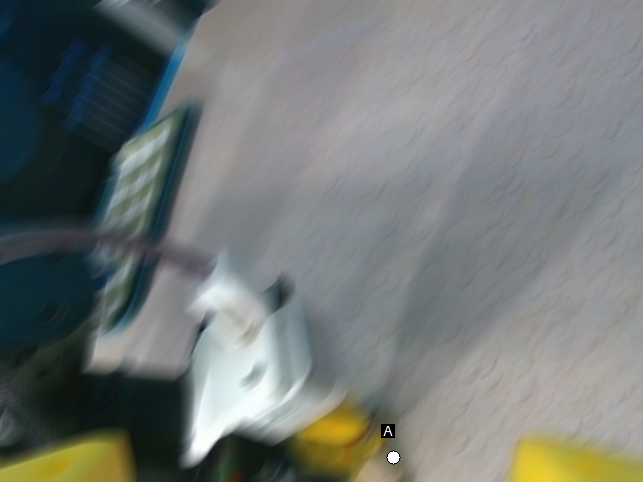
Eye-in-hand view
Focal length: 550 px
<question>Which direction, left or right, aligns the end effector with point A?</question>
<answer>right</answer>
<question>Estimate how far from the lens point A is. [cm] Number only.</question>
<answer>29</answer>
